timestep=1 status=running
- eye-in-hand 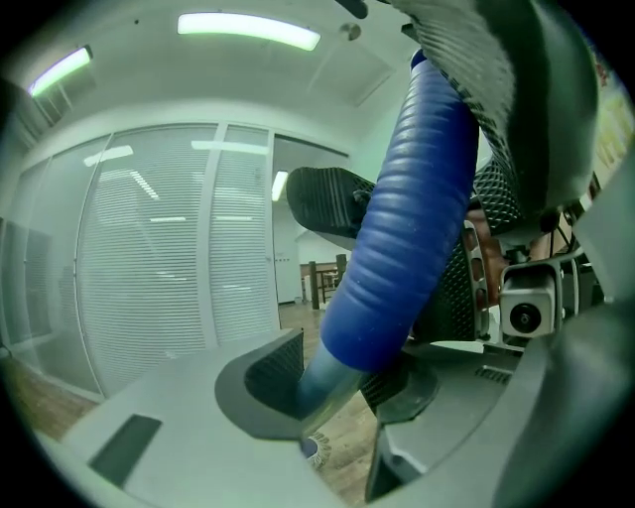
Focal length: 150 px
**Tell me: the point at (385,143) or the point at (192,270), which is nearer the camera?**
The point at (192,270).

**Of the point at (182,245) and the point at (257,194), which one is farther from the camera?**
The point at (257,194).

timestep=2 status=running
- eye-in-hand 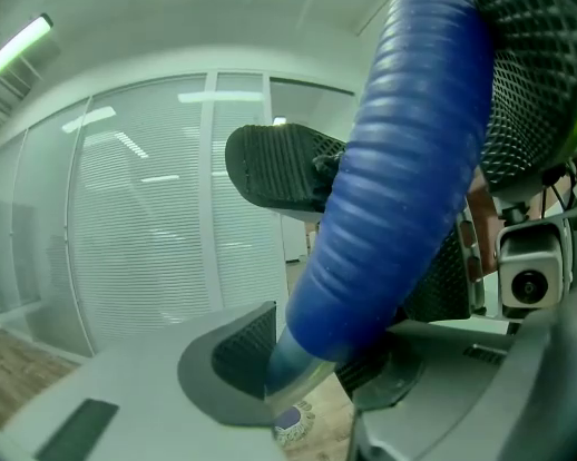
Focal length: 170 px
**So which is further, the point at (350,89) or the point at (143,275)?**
The point at (350,89).

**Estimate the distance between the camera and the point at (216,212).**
1059mm.

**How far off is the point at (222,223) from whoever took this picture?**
1070mm.

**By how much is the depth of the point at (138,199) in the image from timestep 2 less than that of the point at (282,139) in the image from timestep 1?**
354mm.

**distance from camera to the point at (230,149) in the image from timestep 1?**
1008mm.

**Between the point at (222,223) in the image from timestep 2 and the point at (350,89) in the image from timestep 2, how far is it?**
1792mm.

